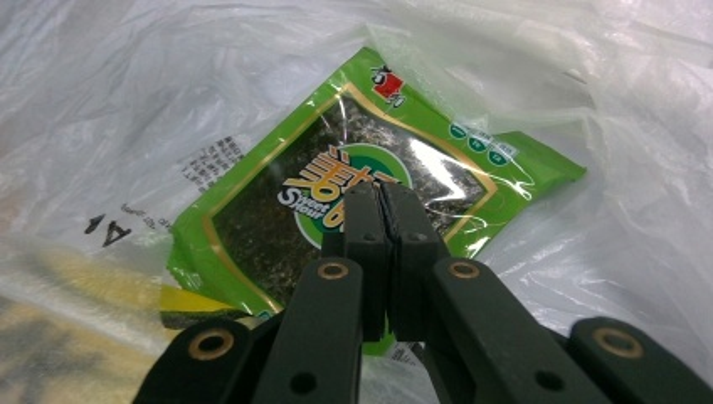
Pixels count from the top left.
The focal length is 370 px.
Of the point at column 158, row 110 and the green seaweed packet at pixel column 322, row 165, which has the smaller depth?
the green seaweed packet at pixel column 322, row 165
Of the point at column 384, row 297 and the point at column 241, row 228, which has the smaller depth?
the point at column 384, row 297
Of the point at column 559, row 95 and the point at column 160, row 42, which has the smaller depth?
the point at column 559, row 95
